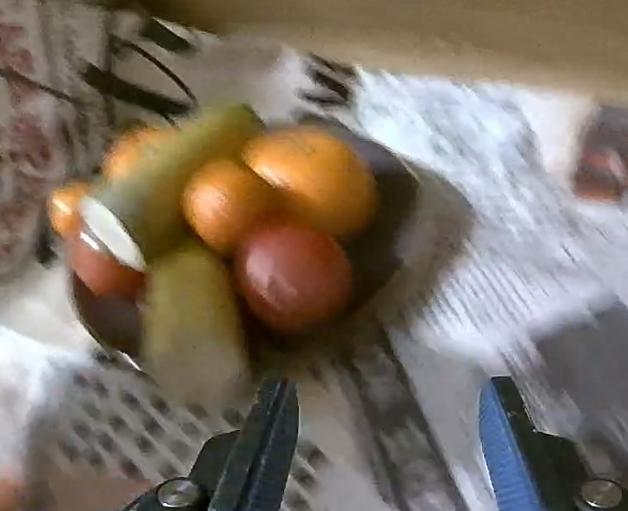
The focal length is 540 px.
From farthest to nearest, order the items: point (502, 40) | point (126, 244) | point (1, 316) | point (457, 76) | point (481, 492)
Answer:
point (457, 76) → point (502, 40) → point (1, 316) → point (126, 244) → point (481, 492)

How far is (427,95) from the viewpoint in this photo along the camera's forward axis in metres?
0.36

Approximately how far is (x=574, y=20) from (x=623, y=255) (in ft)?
0.50

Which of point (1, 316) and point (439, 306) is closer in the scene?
point (439, 306)

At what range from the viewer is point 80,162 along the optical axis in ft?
1.23

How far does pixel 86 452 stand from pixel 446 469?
152mm

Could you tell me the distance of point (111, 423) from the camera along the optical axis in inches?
8.71

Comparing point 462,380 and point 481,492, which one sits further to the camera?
point 462,380

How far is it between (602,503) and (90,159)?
388 mm

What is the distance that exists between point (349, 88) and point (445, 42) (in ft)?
0.25

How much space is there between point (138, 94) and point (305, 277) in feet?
0.72

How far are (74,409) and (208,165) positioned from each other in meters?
0.13

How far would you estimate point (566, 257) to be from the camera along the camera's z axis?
26.6 cm

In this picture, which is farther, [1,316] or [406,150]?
[406,150]

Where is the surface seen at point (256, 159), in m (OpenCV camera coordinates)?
(-0.028, -0.046, 0.256)

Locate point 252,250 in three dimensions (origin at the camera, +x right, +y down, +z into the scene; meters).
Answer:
(-0.025, -0.002, 0.216)

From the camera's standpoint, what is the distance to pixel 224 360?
0.18 metres

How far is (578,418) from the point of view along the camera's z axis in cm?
19.4

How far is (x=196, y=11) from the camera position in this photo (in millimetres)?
391

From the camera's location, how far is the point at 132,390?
0.23 metres

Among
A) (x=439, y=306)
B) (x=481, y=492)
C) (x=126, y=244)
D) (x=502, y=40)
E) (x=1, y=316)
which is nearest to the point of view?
(x=481, y=492)

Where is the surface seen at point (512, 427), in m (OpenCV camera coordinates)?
(0.037, 0.033, 0.094)

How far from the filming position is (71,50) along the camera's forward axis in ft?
1.04
